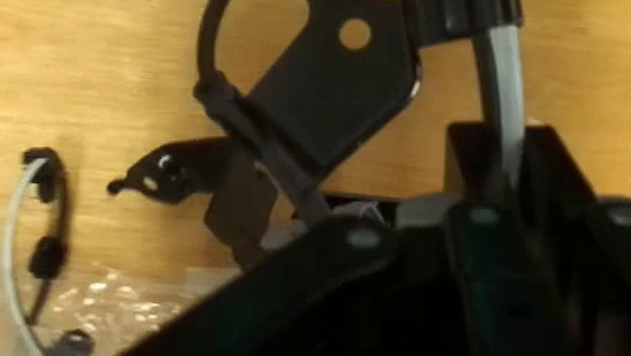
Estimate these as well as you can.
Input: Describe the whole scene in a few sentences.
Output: Black plates with holes in them and a dark cable or tube are seen above a light wooden surface, with dark gripper parts filling the bottom of the view. At the left is a curved pale strip with black pieces attached, and near it lies some shiny clear plastic. The picture is somewhat blurry.
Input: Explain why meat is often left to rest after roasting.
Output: Resting helps the meat keep more of its juices when it is cut.
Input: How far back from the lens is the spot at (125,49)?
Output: It's roughly 42.5 cm from the lens.
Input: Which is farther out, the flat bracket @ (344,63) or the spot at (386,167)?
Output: Looks like the spot at (386,167).
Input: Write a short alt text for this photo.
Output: Blurry close view of black plates with holes and dark gripper parts over a wooden surface.
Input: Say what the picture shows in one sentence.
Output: The picture shows black brackets, curved strips or cables and clear plastic on or above a light wooden surface, with dark gripper parts in the foreground.
